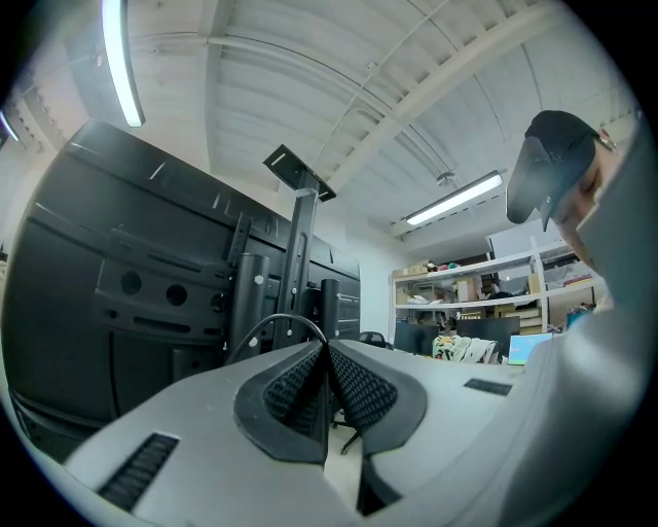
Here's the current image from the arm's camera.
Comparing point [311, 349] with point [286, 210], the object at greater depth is point [286, 210].
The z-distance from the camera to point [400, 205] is 7.8 feet.
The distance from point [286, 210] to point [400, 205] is 6.1 feet.
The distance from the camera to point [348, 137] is 4.4 feet.
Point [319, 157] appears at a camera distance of 5.3 feet.
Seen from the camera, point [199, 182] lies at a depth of 1.0 feet.
